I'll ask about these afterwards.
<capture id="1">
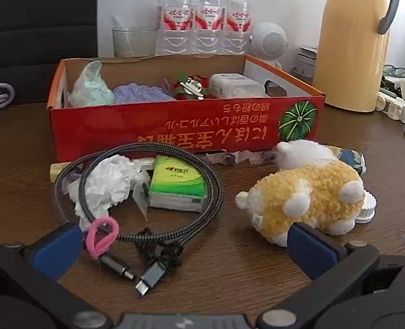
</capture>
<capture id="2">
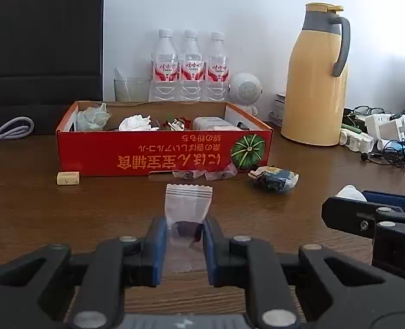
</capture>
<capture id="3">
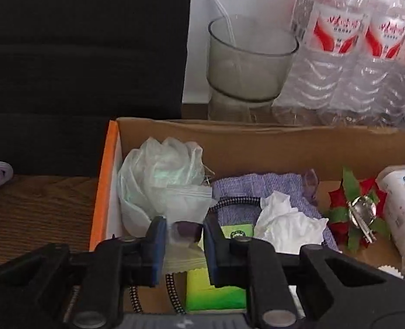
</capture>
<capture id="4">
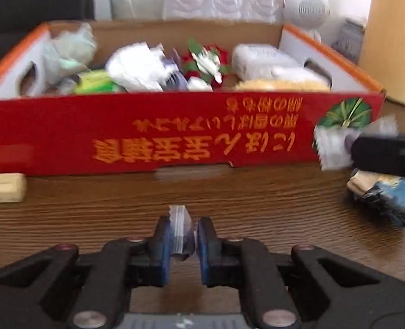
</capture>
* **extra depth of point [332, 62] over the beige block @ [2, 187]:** 11 cm
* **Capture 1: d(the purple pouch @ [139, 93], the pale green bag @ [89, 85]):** 10 cm
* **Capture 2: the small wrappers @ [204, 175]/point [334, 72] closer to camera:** the small wrappers @ [204, 175]
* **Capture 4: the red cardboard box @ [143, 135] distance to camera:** 22 cm
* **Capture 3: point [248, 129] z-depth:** 25 cm
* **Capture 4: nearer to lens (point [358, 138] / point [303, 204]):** point [358, 138]
